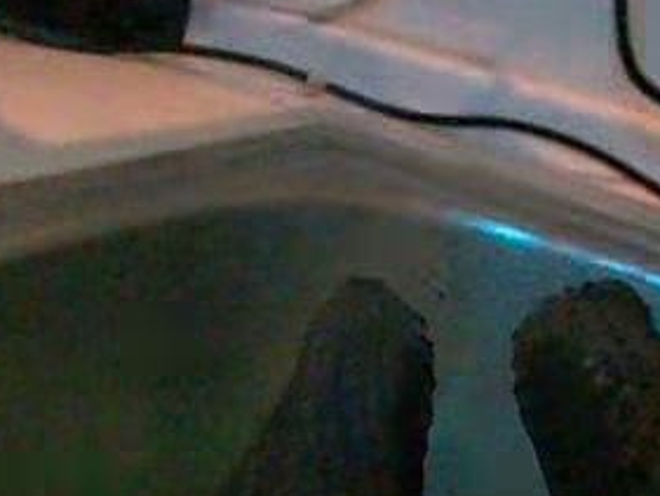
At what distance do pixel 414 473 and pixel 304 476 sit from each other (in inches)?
0.42

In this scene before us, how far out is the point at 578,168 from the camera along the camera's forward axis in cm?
44.9

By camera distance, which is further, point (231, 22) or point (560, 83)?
point (231, 22)

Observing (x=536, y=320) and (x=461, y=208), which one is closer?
(x=536, y=320)

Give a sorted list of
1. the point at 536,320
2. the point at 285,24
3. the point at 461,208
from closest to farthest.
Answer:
the point at 536,320 < the point at 461,208 < the point at 285,24

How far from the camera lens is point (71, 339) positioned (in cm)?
30.8

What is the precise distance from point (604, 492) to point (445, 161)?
1.224ft

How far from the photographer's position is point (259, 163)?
39.8 cm

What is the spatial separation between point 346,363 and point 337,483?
19 mm

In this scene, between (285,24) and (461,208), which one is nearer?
(461,208)

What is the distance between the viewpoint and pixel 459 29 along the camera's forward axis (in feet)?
1.575

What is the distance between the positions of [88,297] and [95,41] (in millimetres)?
266

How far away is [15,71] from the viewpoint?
1.507ft

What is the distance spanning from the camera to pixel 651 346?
83 mm

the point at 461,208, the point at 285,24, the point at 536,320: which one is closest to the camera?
the point at 536,320

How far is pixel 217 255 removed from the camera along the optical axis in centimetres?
35.4

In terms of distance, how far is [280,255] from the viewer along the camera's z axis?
0.372 m

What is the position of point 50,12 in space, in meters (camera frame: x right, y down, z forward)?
(-0.155, -0.131, 0.543)

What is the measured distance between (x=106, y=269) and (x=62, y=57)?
222mm

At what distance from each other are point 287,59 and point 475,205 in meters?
0.179

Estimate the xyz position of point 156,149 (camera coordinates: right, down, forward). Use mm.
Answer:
(-70, -40, 392)

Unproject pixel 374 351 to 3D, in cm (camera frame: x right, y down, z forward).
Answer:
(0.4, 1.0, 8.8)

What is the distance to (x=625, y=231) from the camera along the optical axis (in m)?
0.385
